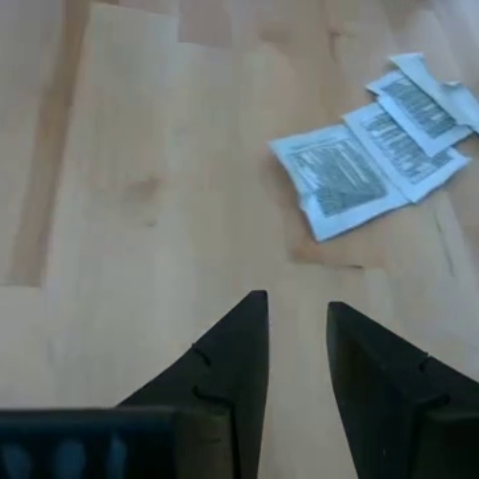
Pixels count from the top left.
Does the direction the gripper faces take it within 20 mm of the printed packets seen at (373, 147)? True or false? false
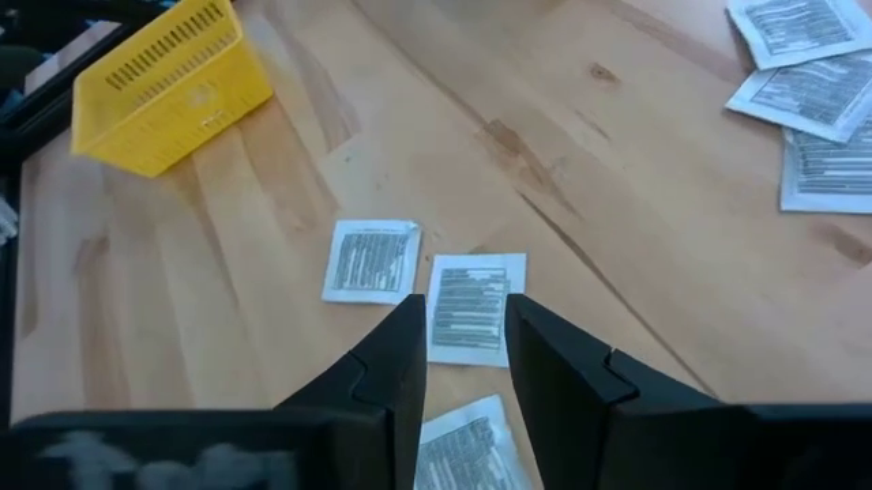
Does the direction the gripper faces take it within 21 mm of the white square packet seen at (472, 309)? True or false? false
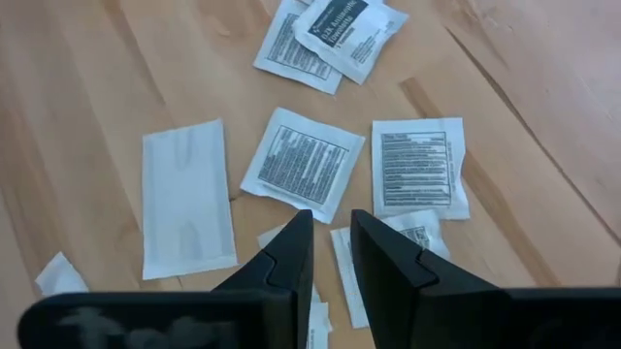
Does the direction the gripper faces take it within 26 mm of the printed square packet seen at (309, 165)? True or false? true
